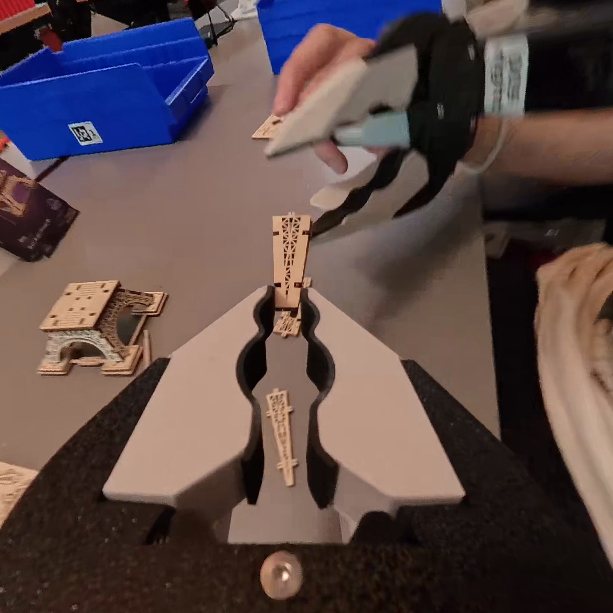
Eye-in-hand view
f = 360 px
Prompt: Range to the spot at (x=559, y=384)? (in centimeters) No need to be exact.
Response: I'd say 25 centimeters.

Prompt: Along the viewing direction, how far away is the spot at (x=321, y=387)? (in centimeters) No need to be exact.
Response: Around 11 centimeters.

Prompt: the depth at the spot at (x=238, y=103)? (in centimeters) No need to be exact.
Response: Approximately 60 centimeters.

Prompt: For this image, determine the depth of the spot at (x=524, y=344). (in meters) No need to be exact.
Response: The spot at (x=524, y=344) sits about 0.29 meters away.

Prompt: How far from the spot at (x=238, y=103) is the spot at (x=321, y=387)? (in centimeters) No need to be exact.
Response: Roughly 62 centimeters in a straight line.

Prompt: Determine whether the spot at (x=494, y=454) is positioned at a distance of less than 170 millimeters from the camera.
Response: yes

